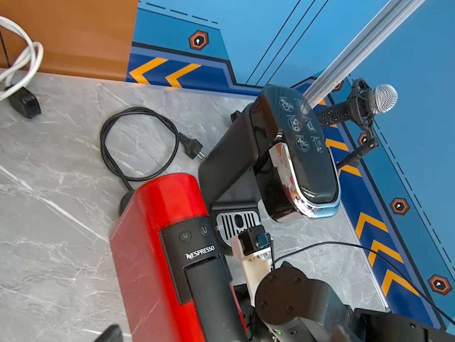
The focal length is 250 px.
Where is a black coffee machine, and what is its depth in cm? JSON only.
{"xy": [269, 161], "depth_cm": 35.3}
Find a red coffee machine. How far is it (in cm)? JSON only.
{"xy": [187, 327], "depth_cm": 23.7}
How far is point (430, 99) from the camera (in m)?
0.60
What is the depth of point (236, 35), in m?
0.56
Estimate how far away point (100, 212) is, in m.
0.42
